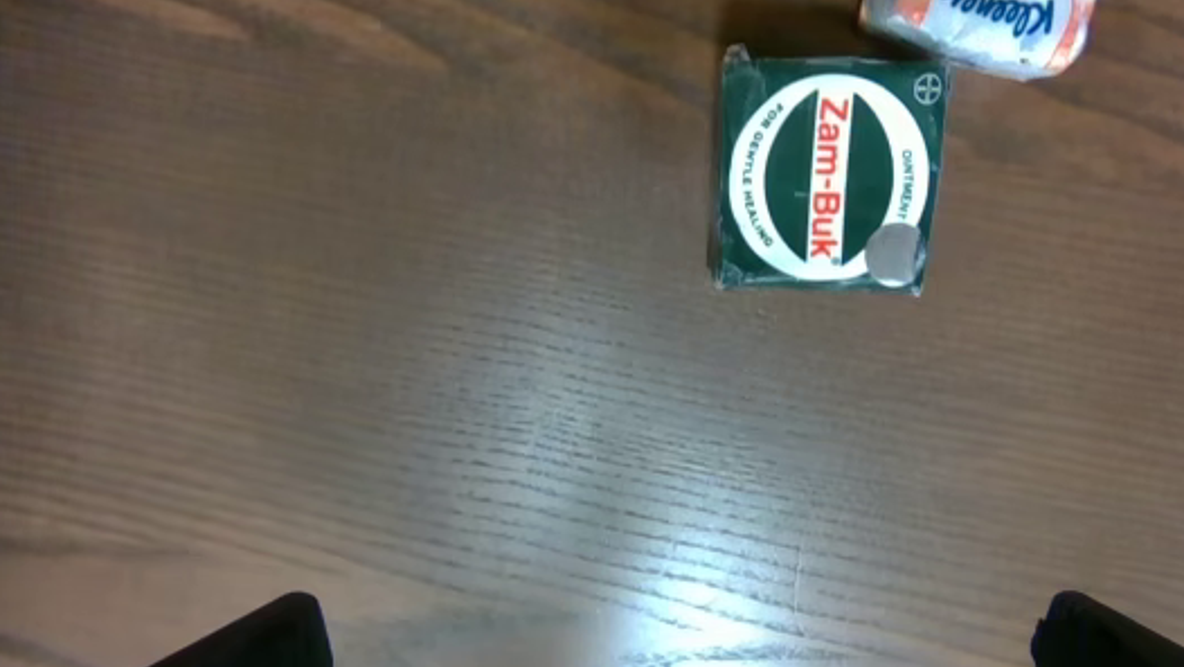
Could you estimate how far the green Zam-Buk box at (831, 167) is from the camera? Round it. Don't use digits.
twenty centimetres
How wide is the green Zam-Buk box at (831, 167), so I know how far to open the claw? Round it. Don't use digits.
six centimetres
